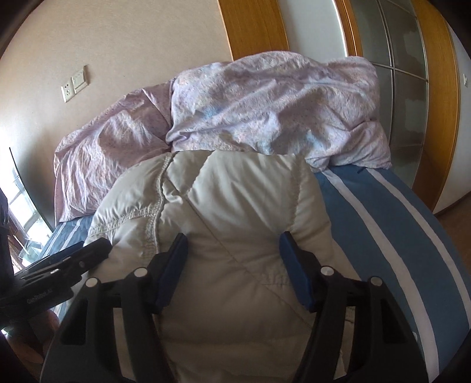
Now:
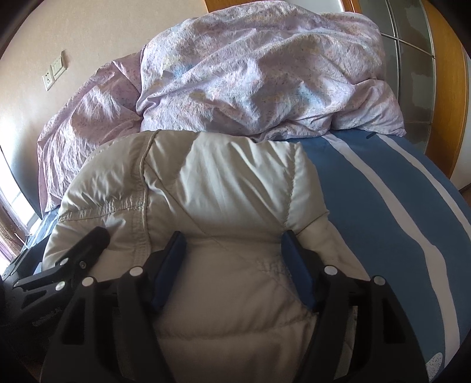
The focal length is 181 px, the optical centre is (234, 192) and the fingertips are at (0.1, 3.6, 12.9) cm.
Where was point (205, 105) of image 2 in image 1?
[233, 146]
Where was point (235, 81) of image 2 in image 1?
[258, 128]
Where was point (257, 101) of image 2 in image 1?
[274, 146]
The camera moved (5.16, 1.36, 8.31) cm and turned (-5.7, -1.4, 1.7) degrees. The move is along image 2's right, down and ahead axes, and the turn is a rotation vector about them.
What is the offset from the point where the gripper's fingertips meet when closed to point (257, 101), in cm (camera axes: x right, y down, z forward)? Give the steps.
Same point in image 1: (274, 146)
Lens distortion: too large to triangulate
Depth ≈ 26.9 cm
Right of the camera ≈ 3.7 cm
Down from the camera ≈ -14.9 cm
From the fingertips = (right, down, depth) - fingertips = (3.7, -14.9, 26.9) - (0.1, 3.6, 12.9) = (3.6, -18.5, 14.0) cm
If I closed now, would that point be between the fingertips? no
